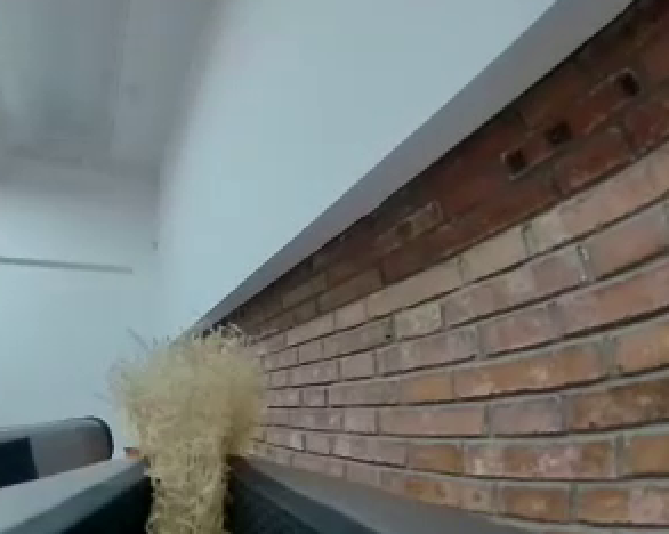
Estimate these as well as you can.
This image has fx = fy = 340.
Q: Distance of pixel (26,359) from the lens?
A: Approximately 168 cm
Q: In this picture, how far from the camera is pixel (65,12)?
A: Approximately 141 cm
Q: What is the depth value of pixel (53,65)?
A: Approximately 167 cm
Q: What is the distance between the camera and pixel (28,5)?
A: Approximately 125 cm
